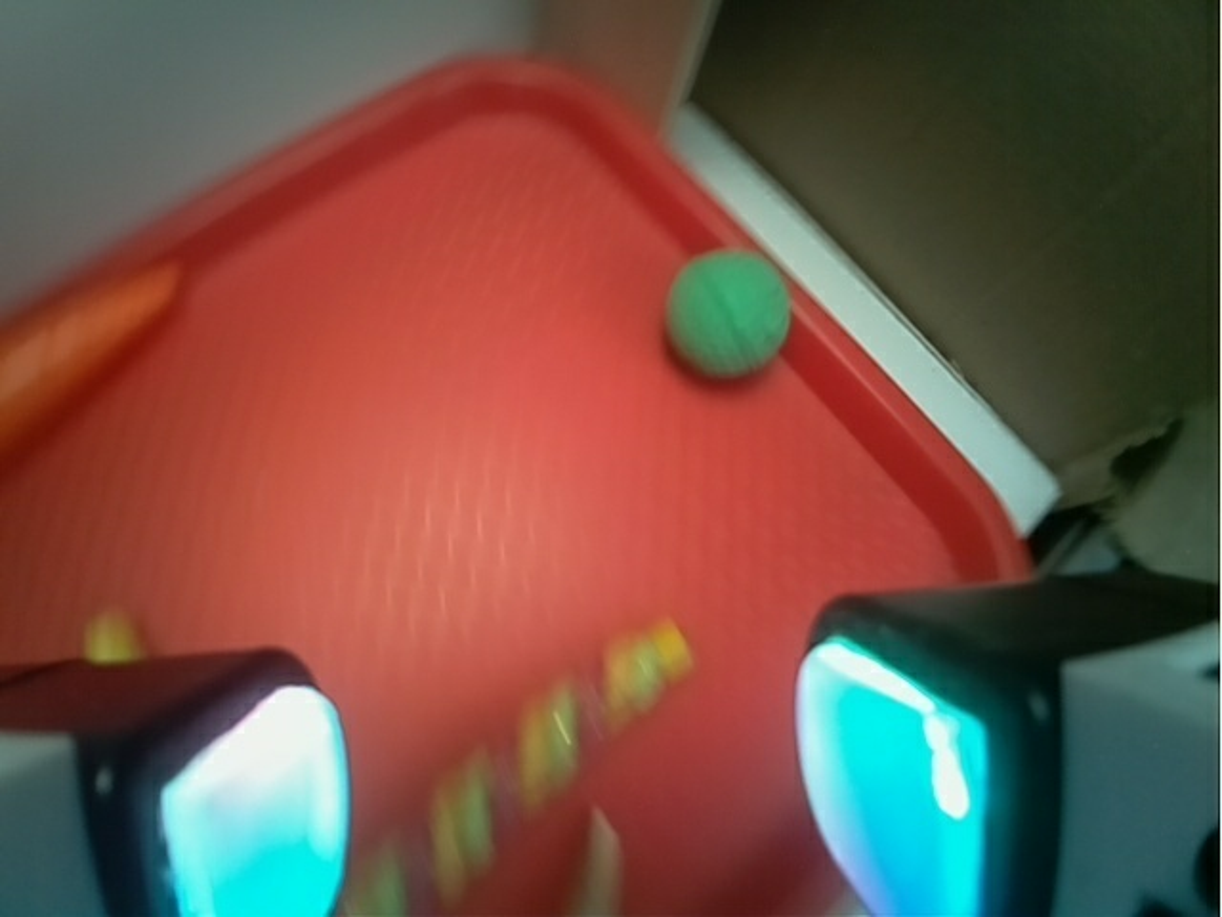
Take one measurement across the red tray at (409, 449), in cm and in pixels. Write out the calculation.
True span ≈ 24.8 cm
Edges: (354, 778), (678, 167)
Span in pixels = √((678 − 354)² + (778 − 167)²) = 692 px
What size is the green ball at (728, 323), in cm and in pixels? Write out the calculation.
True span ≈ 4.5 cm
Edges: (728, 251), (728, 377)
Span in pixels = 377 − 251 = 126 px
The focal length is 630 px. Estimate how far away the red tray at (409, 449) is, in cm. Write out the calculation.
Distance = focal length × true span / span in pixels = 630 × 24.8 / 692 = 22.6 cm
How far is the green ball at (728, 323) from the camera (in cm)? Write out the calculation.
Distance = focal length × true span / span in pixels = 630 × 4.5 / 126 = 22.5 cm
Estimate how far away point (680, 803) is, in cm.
19.3
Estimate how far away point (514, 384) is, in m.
0.230
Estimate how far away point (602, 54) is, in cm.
25.2
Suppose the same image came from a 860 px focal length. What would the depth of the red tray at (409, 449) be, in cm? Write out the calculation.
Distance = focal length × true span / span in pixels = 860 × 24.8 / 692 = 30.8 cm
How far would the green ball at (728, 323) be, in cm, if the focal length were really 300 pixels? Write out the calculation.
Distance = focal length × true span / span in pixels = 300 × 4.5 / 126 = 10.7 cm
